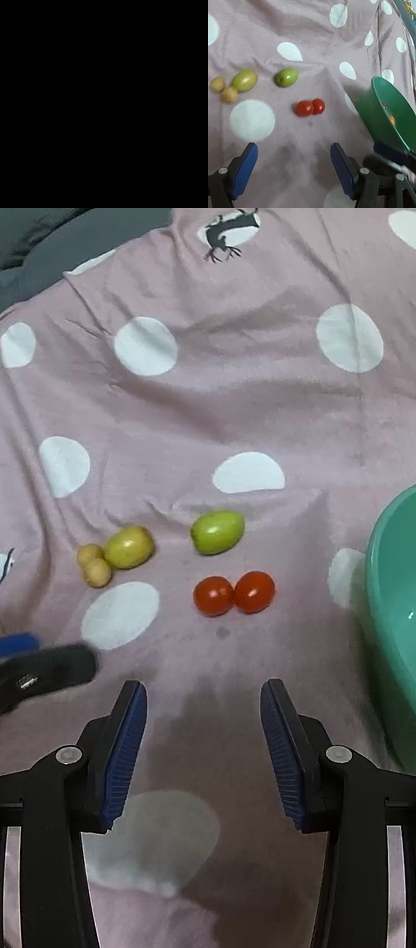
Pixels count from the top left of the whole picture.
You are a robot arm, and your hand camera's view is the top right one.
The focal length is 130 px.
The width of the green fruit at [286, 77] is 3 centimetres.
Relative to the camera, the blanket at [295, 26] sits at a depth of 25 centimetres.
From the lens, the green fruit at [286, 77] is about 22 centimetres away.
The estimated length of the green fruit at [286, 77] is 5 centimetres.
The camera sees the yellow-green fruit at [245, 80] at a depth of 19 centimetres.
